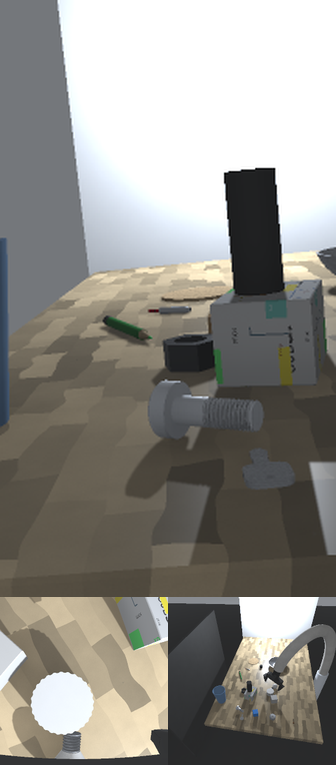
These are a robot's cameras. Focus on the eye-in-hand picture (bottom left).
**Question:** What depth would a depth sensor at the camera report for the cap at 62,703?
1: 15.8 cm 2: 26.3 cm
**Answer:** 1

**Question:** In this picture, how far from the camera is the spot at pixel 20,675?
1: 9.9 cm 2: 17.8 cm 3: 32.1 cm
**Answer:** 2

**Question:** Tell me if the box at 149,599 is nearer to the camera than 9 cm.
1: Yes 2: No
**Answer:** 2

